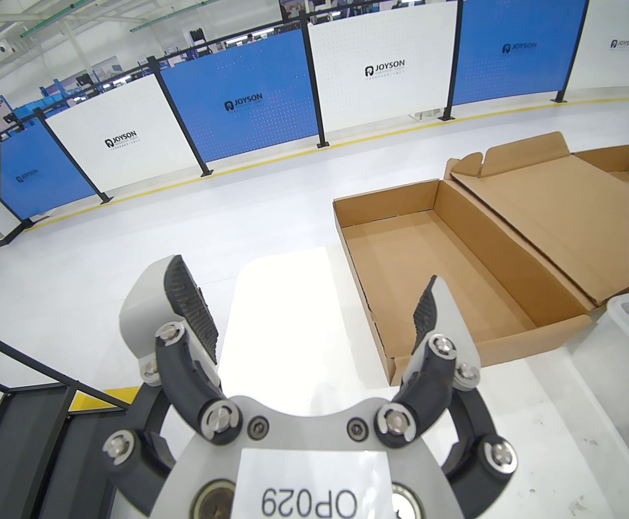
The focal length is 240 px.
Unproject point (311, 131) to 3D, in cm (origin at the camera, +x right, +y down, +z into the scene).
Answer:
(8.6, -137.8, 244.9)

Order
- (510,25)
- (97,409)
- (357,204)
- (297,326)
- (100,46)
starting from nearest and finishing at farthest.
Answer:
(297,326)
(357,204)
(97,409)
(510,25)
(100,46)

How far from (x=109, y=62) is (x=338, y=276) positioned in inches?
162.78

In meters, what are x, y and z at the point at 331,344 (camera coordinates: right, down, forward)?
(0.039, 0.110, 0.318)

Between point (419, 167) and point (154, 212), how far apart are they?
237.5cm

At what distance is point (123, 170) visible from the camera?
97.40 inches

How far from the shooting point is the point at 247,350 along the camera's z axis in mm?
331

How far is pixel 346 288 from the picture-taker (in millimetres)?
378

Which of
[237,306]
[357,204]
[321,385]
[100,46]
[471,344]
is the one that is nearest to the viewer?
[471,344]

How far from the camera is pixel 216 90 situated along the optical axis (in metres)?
2.118

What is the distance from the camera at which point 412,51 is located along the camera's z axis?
200.4 centimetres

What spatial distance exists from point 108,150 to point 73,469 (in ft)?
9.144

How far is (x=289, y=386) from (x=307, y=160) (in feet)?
7.631

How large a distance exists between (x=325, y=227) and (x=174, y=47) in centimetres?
319.7

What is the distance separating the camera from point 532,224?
32.2 cm

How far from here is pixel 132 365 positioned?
1.137 m

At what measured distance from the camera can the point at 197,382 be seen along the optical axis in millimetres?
72

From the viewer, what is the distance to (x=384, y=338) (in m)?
0.304

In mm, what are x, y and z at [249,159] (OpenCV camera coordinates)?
(-582, -1132, 2554)

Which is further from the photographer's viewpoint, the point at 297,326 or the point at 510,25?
the point at 510,25

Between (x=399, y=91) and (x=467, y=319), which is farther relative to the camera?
(x=399, y=91)

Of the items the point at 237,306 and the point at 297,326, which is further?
the point at 237,306

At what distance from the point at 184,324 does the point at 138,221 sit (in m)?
2.551
